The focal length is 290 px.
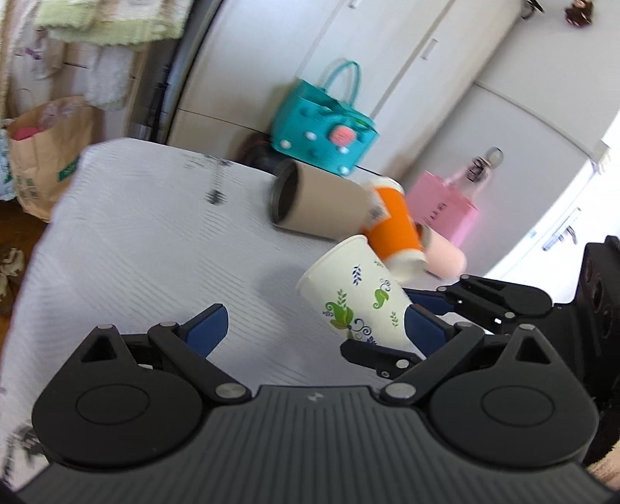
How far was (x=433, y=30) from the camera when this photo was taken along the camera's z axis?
816mm

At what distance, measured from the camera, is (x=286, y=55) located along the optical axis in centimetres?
79.7

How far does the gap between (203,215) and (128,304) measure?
0.421ft

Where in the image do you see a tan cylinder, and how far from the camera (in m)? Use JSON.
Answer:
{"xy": [322, 204], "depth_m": 0.302}

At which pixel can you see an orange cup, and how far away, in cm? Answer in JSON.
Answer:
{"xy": [395, 229], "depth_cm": 36.2}

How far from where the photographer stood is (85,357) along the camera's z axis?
0.063m

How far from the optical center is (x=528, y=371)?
54 mm

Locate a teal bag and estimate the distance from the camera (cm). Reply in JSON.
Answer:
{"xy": [326, 132], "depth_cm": 83.1}

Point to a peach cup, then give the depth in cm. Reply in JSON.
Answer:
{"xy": [446, 258], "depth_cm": 42.9}

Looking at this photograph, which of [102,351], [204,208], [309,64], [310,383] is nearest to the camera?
[102,351]

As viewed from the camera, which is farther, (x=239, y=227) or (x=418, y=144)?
(x=418, y=144)

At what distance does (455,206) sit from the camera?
990 mm

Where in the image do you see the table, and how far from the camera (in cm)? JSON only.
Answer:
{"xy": [147, 233], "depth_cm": 22.6}

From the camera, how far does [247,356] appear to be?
201 mm

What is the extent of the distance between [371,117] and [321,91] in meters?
0.291

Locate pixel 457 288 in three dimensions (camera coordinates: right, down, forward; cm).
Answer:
(11.2, 3.8, 20.3)

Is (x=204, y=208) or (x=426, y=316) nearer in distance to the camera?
(x=426, y=316)

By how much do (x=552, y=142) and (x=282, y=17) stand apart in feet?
3.275

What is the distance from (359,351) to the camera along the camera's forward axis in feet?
0.552

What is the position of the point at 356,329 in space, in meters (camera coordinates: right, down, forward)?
(0.028, 0.058, 0.178)

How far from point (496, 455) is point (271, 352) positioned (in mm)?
199

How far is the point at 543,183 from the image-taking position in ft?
2.432
